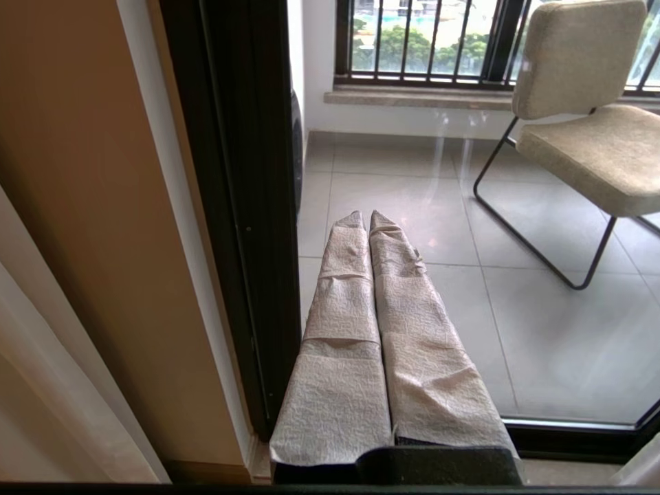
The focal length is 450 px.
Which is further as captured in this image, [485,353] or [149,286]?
[485,353]

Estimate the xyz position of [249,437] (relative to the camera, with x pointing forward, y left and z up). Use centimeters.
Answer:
(101.8, 18.2, -43.7)

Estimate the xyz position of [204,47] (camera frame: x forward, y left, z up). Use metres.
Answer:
(0.484, 0.134, 0.212)

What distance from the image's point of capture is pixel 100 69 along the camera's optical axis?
0.412m

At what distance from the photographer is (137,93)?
1.399 feet

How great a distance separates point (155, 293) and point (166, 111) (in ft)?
0.811

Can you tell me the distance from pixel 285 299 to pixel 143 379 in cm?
27.3

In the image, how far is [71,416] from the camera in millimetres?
580

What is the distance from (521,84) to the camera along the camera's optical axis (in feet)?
5.021

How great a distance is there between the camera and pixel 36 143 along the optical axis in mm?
464

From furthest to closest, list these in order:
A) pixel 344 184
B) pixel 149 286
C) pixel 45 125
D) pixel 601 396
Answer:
pixel 344 184 > pixel 601 396 > pixel 149 286 > pixel 45 125

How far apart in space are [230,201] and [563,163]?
1.215 m

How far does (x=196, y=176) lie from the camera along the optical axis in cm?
57.8

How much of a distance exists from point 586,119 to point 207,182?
154.3 centimetres

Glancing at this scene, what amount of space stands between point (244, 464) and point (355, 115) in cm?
147.9

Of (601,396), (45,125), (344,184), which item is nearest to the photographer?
(45,125)

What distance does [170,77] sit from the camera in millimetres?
492

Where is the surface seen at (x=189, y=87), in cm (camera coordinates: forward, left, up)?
(50.4, 15.6, 17.7)

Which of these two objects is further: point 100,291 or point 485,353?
point 485,353

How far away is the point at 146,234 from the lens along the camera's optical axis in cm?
53.7

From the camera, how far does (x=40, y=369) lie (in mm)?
512

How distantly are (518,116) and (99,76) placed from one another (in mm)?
1498
